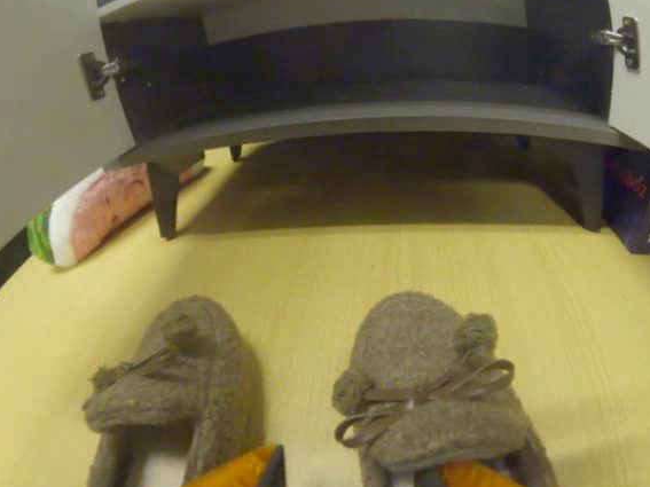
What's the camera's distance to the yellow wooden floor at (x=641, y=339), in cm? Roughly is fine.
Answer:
18 centimeters
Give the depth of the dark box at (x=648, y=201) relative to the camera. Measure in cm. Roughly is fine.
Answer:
23 centimeters
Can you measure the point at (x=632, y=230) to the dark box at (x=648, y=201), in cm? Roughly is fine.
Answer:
4 centimeters
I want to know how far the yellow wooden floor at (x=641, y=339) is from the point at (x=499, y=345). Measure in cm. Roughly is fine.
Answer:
12 centimeters
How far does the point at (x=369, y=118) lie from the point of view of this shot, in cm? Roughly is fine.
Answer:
26 centimeters
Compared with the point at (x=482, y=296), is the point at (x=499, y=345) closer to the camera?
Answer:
Yes
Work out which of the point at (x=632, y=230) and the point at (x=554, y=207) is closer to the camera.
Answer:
The point at (x=632, y=230)
